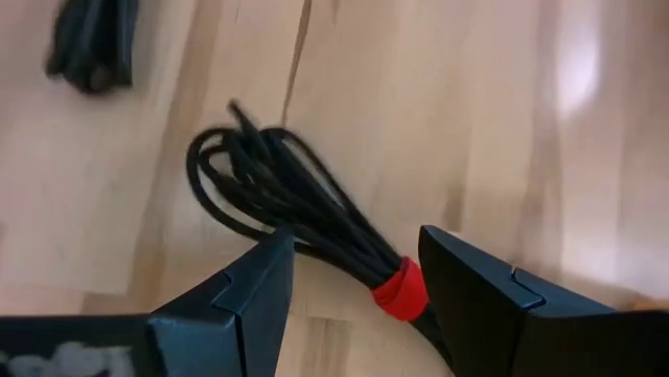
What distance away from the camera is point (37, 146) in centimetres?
12.1

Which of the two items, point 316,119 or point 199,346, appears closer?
point 199,346

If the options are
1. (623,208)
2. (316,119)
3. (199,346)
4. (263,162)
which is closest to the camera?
(199,346)

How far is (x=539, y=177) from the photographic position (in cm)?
16.4

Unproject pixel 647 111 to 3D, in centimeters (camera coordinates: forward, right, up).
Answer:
(18.4, 17.2, 4.1)

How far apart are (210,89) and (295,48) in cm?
4.0

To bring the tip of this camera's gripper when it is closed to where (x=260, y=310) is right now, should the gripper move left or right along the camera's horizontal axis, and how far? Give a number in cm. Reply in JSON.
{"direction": "left", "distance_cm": 2.5}

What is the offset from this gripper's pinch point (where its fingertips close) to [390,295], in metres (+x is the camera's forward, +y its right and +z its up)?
(0.014, 0.011, -0.021)

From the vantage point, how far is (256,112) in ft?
0.46

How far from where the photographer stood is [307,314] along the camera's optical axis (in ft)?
0.44

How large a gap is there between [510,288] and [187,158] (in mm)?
112

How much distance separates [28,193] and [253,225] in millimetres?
79

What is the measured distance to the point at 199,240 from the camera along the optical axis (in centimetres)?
12.9

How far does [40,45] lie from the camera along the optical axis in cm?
12.5

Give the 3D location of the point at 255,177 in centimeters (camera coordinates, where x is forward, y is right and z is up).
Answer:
(12.1, -2.7, 0.3)

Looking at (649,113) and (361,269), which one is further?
(649,113)

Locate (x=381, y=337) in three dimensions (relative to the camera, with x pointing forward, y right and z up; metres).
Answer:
(0.139, 0.020, -0.062)

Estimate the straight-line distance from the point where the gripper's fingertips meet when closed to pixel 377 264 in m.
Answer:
0.02

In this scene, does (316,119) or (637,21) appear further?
(637,21)

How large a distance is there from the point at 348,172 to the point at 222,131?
53mm

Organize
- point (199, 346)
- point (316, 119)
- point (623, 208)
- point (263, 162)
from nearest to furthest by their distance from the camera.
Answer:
1. point (199, 346)
2. point (263, 162)
3. point (316, 119)
4. point (623, 208)

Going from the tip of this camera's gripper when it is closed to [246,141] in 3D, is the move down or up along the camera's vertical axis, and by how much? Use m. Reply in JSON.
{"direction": "up", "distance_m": 0.035}

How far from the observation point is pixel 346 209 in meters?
0.13

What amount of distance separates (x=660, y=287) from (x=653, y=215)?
0.04 metres

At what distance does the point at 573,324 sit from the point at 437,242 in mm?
47

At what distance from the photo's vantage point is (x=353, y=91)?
14.9 cm

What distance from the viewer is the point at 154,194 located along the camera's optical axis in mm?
127
